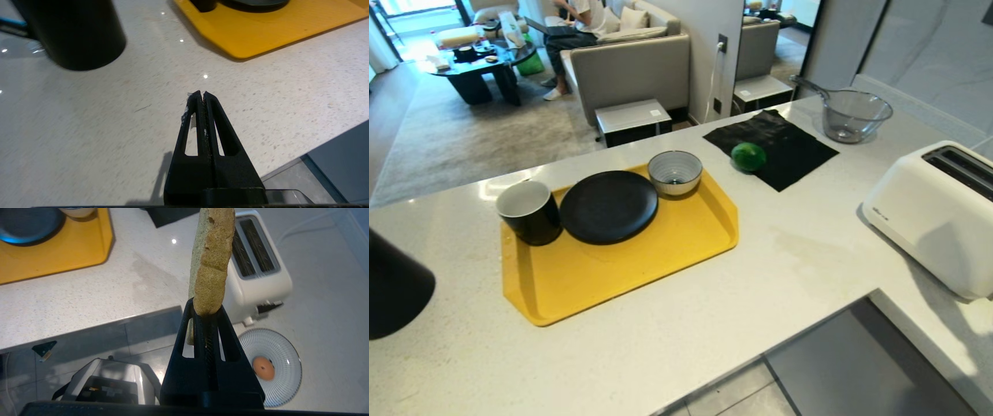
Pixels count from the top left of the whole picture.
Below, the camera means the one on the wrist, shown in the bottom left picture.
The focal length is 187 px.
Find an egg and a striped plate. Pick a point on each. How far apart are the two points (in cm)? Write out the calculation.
Egg: at (263, 368), depth ≈ 42.7 cm
Striped plate: at (285, 346), depth ≈ 47.2 cm
Difference across the image ≈ 8.6 cm
Depth difference = 47.2 - 42.7 = 4.5 cm
Distance = √(difference across the image² + depth difference²) = √(8.6² + 4.5²) = 9.7 cm
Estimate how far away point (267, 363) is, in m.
0.433
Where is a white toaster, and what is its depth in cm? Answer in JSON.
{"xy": [257, 274], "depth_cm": 36.6}
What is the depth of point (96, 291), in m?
0.504
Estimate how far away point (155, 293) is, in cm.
51.4
